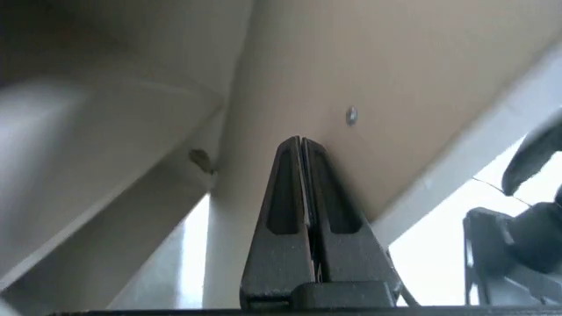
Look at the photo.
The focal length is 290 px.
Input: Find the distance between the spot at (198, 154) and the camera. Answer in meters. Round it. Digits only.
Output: 0.67
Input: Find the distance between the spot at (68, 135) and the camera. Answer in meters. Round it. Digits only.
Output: 0.40
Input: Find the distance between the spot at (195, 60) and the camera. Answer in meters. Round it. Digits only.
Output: 0.52
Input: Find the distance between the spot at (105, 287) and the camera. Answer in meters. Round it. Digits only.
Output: 0.53
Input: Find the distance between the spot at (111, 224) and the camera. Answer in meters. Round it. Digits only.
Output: 0.61
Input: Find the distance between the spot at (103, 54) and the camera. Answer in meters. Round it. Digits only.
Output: 0.54
